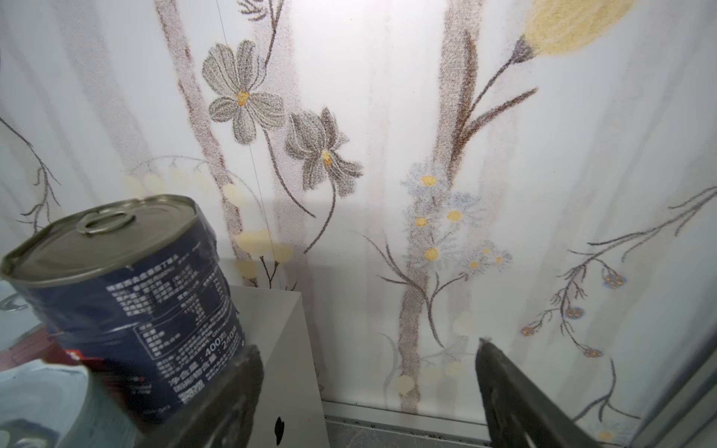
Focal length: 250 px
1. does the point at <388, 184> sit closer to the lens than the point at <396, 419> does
Yep.
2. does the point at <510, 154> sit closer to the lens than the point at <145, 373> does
Nope.
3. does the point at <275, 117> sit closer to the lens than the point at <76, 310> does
Nope.
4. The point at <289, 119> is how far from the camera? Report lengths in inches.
Depth: 11.5 inches.
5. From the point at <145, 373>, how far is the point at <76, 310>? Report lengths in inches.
approx 1.8 inches
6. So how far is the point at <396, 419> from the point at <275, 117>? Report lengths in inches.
They're about 20.3 inches apart.
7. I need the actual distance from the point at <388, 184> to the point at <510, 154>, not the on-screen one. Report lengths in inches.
It comes to 5.4 inches.
